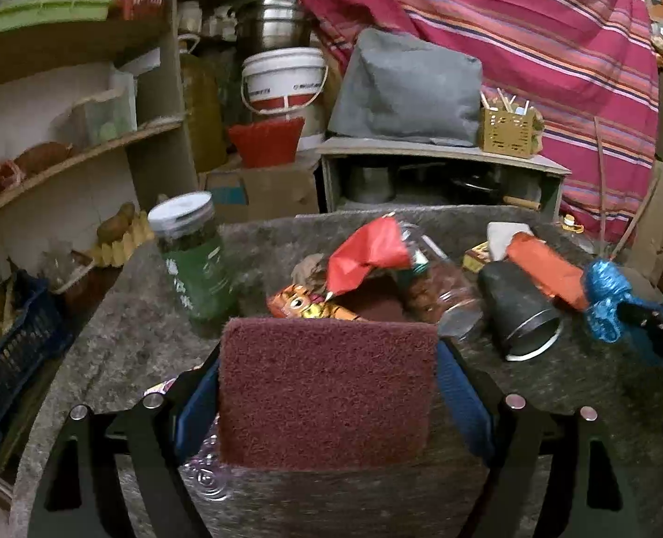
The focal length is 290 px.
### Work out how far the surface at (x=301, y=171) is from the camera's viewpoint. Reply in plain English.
Looking through the camera, the surface at (x=301, y=171) is about 676 millimeters away.

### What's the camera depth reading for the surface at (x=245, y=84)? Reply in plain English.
The surface at (x=245, y=84) sits 848 millimeters from the camera.

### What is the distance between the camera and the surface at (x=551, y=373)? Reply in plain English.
From where the picture was taken, the surface at (x=551, y=373) is about 181 millimeters away.

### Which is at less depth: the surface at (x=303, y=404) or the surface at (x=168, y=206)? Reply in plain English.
Between the surface at (x=168, y=206) and the surface at (x=303, y=404), the nearer to the camera turns out to be the surface at (x=303, y=404).

